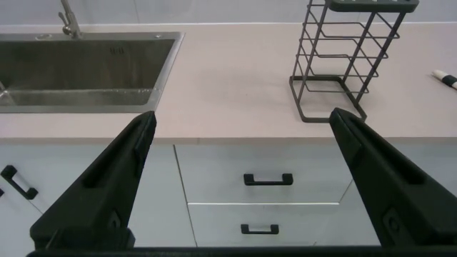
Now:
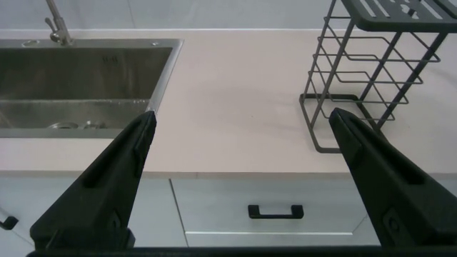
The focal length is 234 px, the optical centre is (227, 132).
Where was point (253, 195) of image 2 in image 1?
[249, 163]
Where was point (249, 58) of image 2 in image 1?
[245, 48]
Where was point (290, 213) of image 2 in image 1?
[281, 180]
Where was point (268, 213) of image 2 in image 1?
[261, 180]
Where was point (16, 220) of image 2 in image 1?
[36, 192]
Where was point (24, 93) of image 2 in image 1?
[36, 83]
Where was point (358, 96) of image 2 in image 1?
[341, 77]
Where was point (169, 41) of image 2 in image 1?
[171, 34]
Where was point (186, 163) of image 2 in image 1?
[188, 131]
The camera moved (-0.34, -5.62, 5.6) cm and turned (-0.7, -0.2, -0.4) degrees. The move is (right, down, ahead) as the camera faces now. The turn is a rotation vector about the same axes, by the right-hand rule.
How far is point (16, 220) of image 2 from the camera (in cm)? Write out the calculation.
In image 1: (36, 192)
Lens distortion: small
With the camera's turn undone = (36, 192) rotated by (0.7, 0.2, 0.4) degrees = (38, 187)
Disparity in y = 187 - 220 = -33 px
Pixels from centre = 187 - 132 = 55 px
Depth = (focal length * move down - pixels from centre * move ahead) / disparity = (234 * (-5.62) - 55 * 5.6) / (-33) = (-1315.08 - 308) / (-33) = -1623.08 / (-33) = 49.2 cm
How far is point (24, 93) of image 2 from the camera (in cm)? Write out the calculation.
In image 1: (36, 83)
Lens distortion: small
With the camera's turn undone = (36, 83) rotated by (0.7, 0.2, 0.4) degrees = (37, 79)
Disparity in y = 79 - 93 = -14 px
Pixels from centre = 79 - 132 = -53 px
Depth = (focal length * move down - pixels from centre * move ahead) / disparity = (234 * (-5.62) - (-53) * 5.6) / (-14) = (-1315.08 - (-296.8)) / (-14) = -1018.28 / (-14) = 72.7 cm
